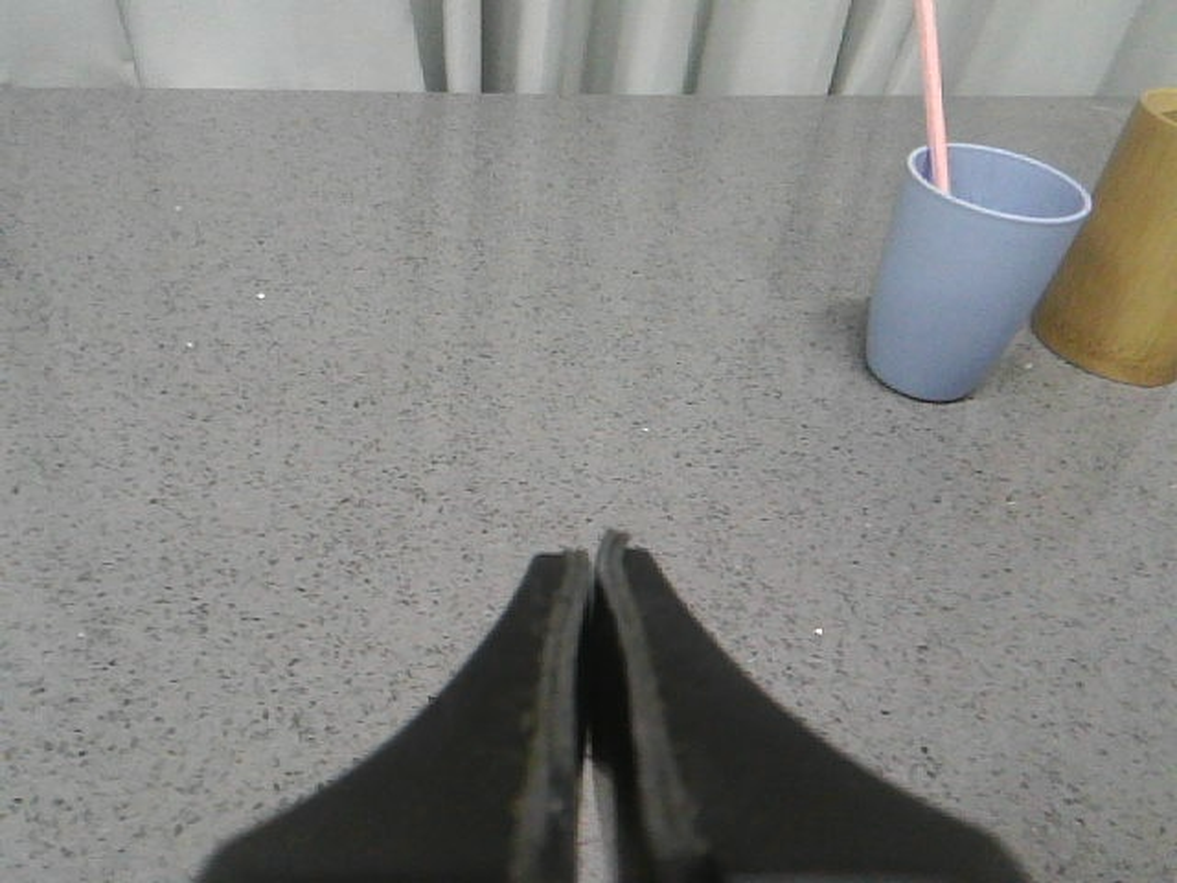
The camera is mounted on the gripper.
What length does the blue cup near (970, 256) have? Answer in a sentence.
The object referred to as the blue cup near (970, 256) is roughly 0.118 m long.
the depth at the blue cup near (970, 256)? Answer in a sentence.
From where the picture was taken, the blue cup near (970, 256) is about 0.381 m away.
